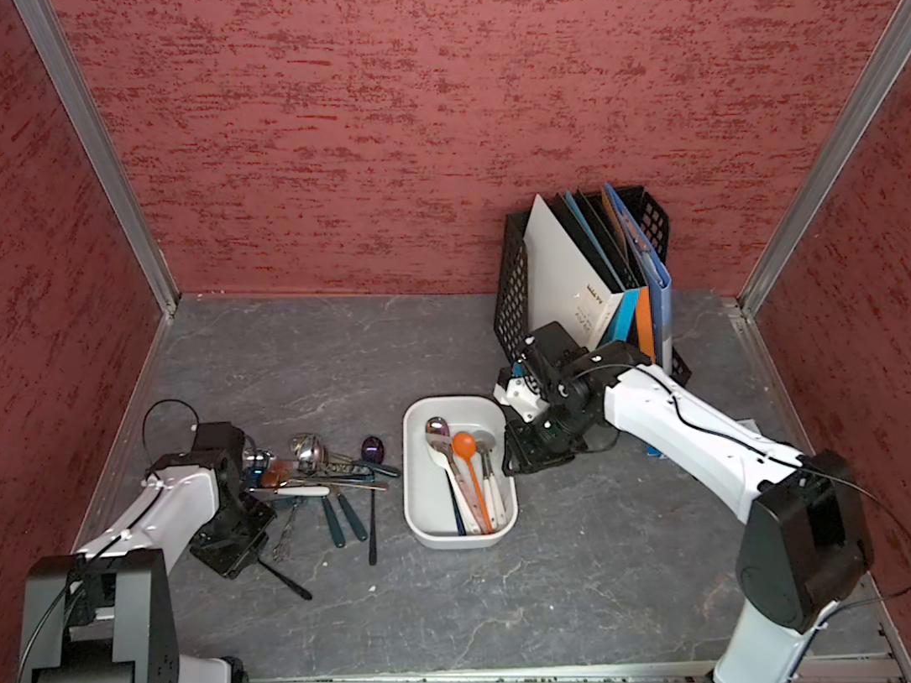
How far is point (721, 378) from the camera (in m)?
1.11
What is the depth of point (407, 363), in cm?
113.5
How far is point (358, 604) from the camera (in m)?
0.85
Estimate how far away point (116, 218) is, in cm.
107.3
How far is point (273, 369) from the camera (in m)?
1.12
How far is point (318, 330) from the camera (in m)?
1.18
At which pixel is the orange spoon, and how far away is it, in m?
(463, 445), 0.996 m
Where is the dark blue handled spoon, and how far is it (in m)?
(437, 428), 1.014 m
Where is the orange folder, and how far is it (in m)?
(645, 310), 0.874 m
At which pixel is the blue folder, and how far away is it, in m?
(661, 283), 0.845 m
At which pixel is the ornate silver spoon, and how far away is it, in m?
(281, 552), 0.897 m
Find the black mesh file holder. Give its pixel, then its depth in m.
(652, 208), 1.017 m
